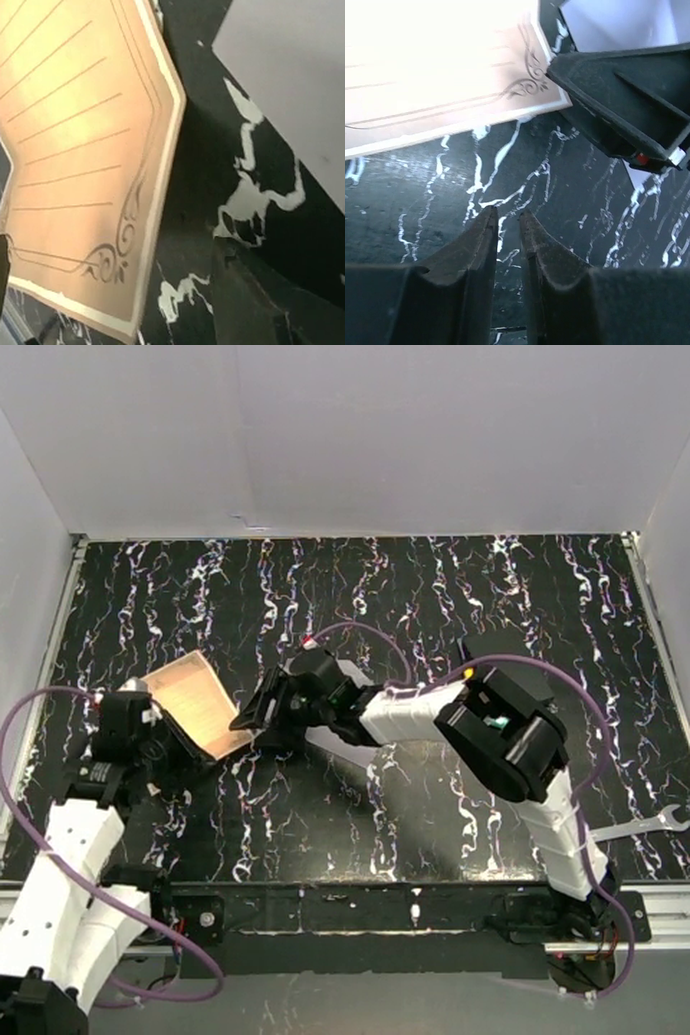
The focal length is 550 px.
1. Which object has the greater depth, the point at (261, 81) or the point at (21, 108)?
the point at (21, 108)
2. between the point at (207, 326) and the point at (344, 156) which is further from camera
the point at (207, 326)
3. Is the point at (275, 300) or the point at (120, 160) the nearer one?
the point at (275, 300)
4. What depth does the camera see the point at (53, 129) at?
23 centimetres
5. Calculate the distance from the point at (21, 108) to the point at (261, 81).
16 centimetres
